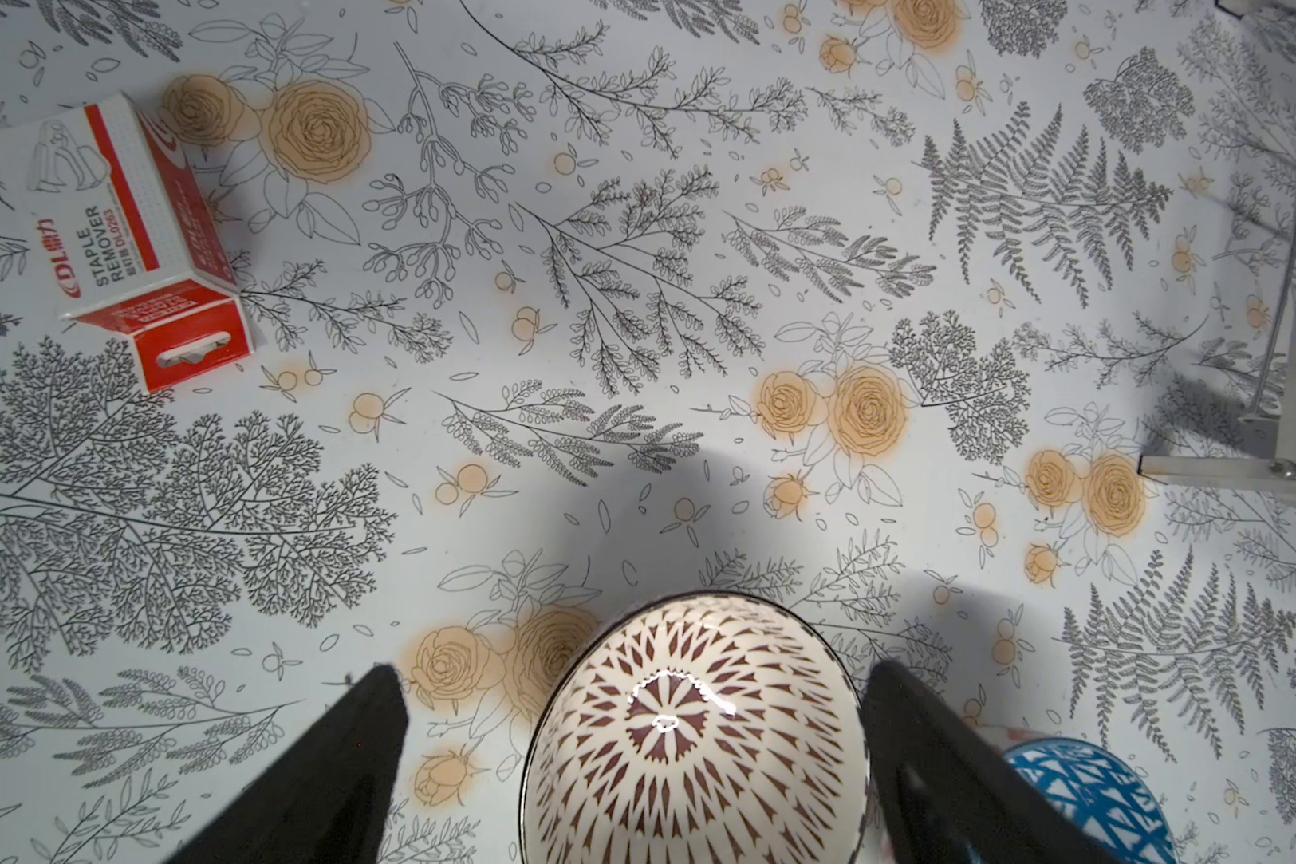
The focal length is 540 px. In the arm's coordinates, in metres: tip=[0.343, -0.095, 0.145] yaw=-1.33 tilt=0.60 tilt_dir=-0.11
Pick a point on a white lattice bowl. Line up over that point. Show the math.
White lattice bowl: at (697, 749)
Going straight down, the gripper lands at: (556, 545)
Offset right in the picture ≈ 0.055 m
Offset up in the picture ≈ -0.074 m
Picture right, in the arm's axes = (cos(yaw), sin(yaw)) = (cos(-1.33), sin(-1.33)) = (0.238, -0.971)
Picture up, in the arm's axes = (-sin(yaw), cos(yaw)) = (0.971, 0.238)
Move = offset right × picture right + offset up × picture up = 0.055 × (0.238, -0.971) + (-0.074) × (0.971, 0.238) = (-0.059, -0.071) m
Goal = tip + move = (0.343, -0.095) + (-0.059, -0.071) = (0.284, -0.166) m
Length of the move = √((-0.059)² + (-0.071)²) = 0.092 m
Lined up to begin with (within 0.02 m)? 0.092 ≥ 0.02, so no
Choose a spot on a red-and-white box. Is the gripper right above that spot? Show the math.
Red-and-white box: at (96, 171)
Going straight down, the gripper lands at: (556, 545)
Offset right in the picture ≈ -0.148 m
Offset up in the picture ≈ 0.121 m
Picture right, in the arm's axes = (cos(yaw), sin(yaw)) = (cos(-1.33), sin(-1.33)) = (0.238, -0.971)
Picture up, in the arm's axes = (-sin(yaw), cos(yaw)) = (0.971, 0.238)
Move = offset right × picture right + offset up × picture up = -0.148 × (0.238, -0.971) + 0.121 × (0.971, 0.238) = (0.082, 0.173) m
Goal = tip + move = (0.343, -0.095) + (0.082, 0.173) = (0.425, 0.078) m
Length of the move = √(0.082² + 0.173²) = 0.191 m
Lined up (within 0.02 m)? 0.191 ≥ 0.02, so no
